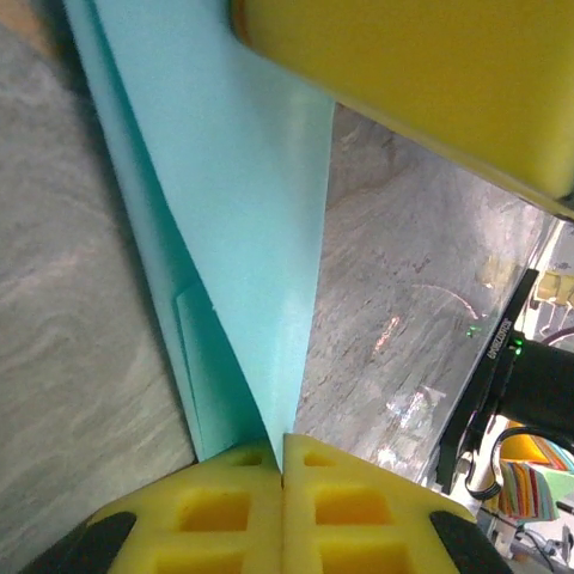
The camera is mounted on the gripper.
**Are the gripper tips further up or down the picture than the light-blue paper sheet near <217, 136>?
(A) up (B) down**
B

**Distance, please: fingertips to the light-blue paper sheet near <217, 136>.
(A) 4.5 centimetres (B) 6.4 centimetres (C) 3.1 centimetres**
B

